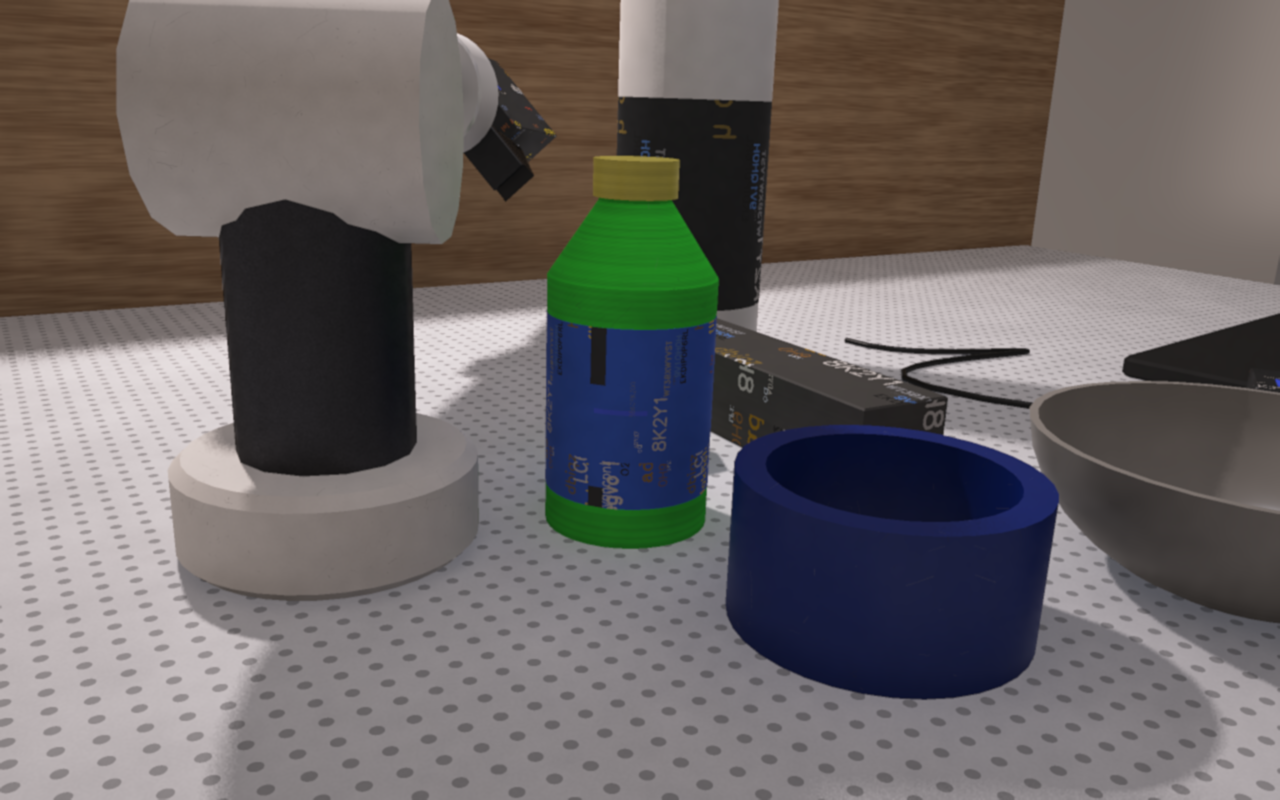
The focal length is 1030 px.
<question>The bottle at (x=630, y=365) — depth, in inches?</question>
<answer>13.8 in</answer>
<question>For this photo, is the point at (x=1252, y=491) or the point at (x=1033, y=107) closer to the camera?</question>
<answer>the point at (x=1252, y=491)</answer>
<question>Estimate depth: the point at (x=638, y=678). Report lengths in inches.</question>
<answer>11.3 in</answer>
<question>Camera distance of the point at (x=784, y=163), in inches?</question>
<answer>40.0 in</answer>
<question>Judge whether the point at (x=1031, y=104) lies more than 61 in away from the camera. (Y/N)</question>
<answer>N</answer>
<question>depth from camera for the point at (x=529, y=730)
Report lengths in inches.</question>
<answer>10.3 in</answer>
<question>distance the bottle at (x=630, y=365) and the point at (x=529, y=730)
Report lengths in inches.</question>
<answer>5.2 in</answer>
